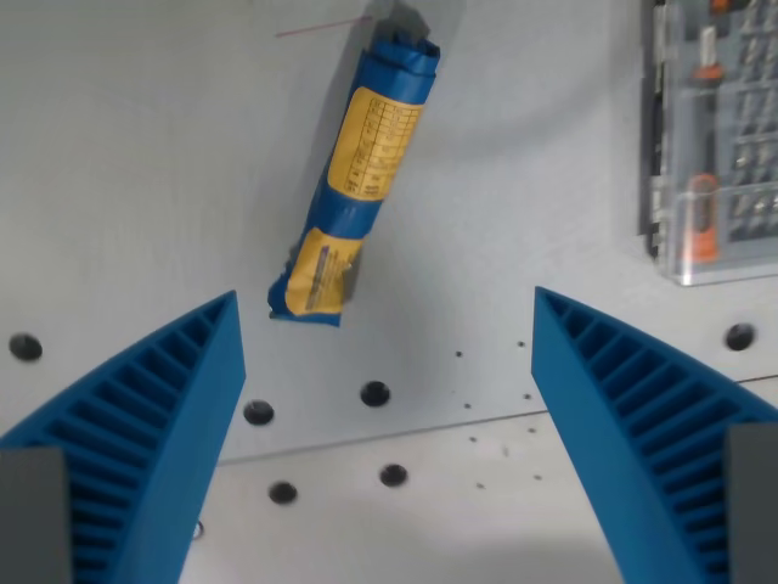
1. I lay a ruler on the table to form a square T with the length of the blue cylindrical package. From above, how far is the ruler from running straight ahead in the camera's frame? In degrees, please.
70 degrees
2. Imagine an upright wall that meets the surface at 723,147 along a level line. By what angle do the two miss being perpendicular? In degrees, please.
3 degrees
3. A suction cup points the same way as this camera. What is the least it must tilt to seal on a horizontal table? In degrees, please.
26 degrees
